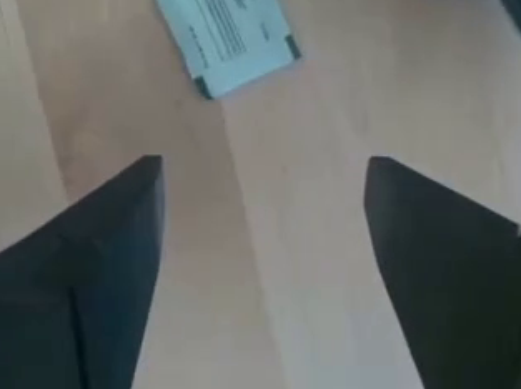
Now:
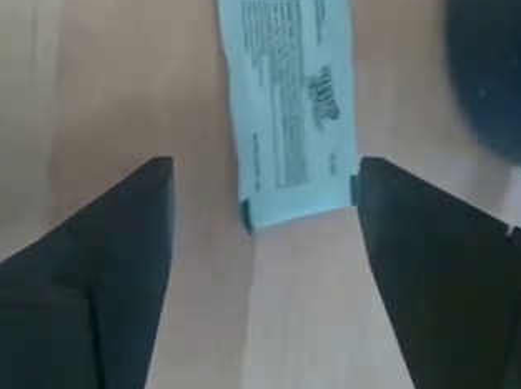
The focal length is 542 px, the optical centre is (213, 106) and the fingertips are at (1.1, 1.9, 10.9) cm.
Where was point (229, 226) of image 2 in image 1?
[193, 99]
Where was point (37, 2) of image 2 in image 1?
out of view
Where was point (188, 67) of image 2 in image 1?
out of view
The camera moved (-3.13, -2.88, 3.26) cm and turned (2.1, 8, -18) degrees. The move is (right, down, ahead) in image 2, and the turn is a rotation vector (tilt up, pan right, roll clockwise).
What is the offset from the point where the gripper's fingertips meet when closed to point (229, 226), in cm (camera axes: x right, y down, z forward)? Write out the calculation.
In image 1: (193, 99)
Lens distortion: small
Corrected for the turn = (193, 99) rotated by (-2.1, -8, 18) degrees = (118, 101)
Disparity in y = 101 - 226 = -125 px
Pixels from centre = 101 - 106 = -5 px
Depth = (focal length × move down - pixels from centre × move ahead) / disparity = (542 × (-2.88) - (-5) × 3.26) / (-125) = (-1560.96 - (-16.3)) / (-125) = -1544.66 / (-125) = 12.4 cm
Right of the camera = (x - centre x) × depth / focal length = (229 - 213) × 12.4 / 542 = 0.4 cm
Down from the camera = (y - centre y) × depth / focal length = (226 - 106) × 12.4 / 542 = 2.7 cm
From the fingertips = (right, down, depth) - fingertips = (0.4, 2.7, 12.4) - (1.1, 1.9, 10.9) = (-0.7, 0.8, 1.5) cm
Would the fingertips close on that exact spot? maybe
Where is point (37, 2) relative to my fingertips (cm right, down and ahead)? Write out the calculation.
In image 1: out of view, so can't triangulate
Depth by eye ≈ 10.3 cm
Right of the camera = (x - centre x) × depth / focal length = (37 - 213) × 10.3 / 542 = -3.3 cm
Down from the camera = (y - centre y) × depth / focal length = (2 - 106) × 10.3 / 542 = -2.0 cm
From the fingertips = (right, down, depth) - fingertips = (-3.3, -2.0, 10.3) - (1.1, 1.9, 10.9) = (-4.4, -3.9, -0.6) cm
Would the fingertips close on that exact spot? no
